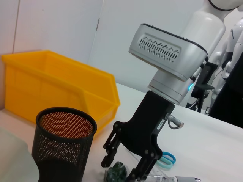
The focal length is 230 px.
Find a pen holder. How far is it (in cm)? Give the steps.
Pixel: (65, 148)
Edges: (33, 142), (89, 149)
Apparent span = √((89 − 33)² + (149 − 142)²) = 56 px
Actual span ≈ 7.6 cm
Depth = focal length × actual span ÷ apparent span = 230 × 7.6 ÷ 56 = 31.2 cm
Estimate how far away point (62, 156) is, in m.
0.296
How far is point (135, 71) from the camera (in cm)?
84.8
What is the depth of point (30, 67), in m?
0.427
